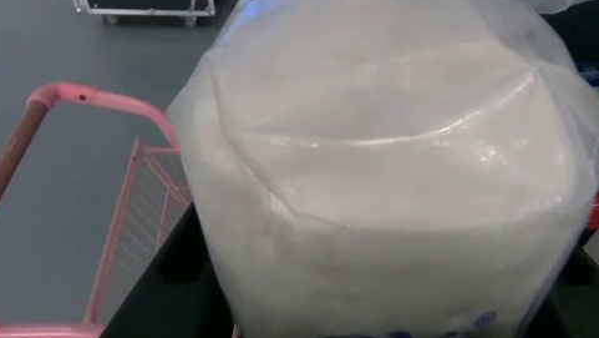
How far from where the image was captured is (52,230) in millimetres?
1591

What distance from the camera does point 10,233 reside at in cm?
157.7

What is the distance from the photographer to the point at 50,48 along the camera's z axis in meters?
2.41

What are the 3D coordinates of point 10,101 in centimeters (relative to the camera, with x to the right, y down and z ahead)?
(-141.1, -32.9, 210.9)

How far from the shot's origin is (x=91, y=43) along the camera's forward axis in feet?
8.10

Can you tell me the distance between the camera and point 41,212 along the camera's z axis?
1641 millimetres

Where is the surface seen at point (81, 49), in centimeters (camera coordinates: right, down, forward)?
(-122.9, -67.8, 241.6)

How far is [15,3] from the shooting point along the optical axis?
2.70 meters

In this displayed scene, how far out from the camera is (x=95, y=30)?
8.395ft

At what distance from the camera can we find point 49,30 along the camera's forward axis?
8.308ft

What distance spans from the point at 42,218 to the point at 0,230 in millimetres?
140

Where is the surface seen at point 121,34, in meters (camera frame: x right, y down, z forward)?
(-1.060, -0.807, 2.540)

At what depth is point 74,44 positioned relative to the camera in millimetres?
2452
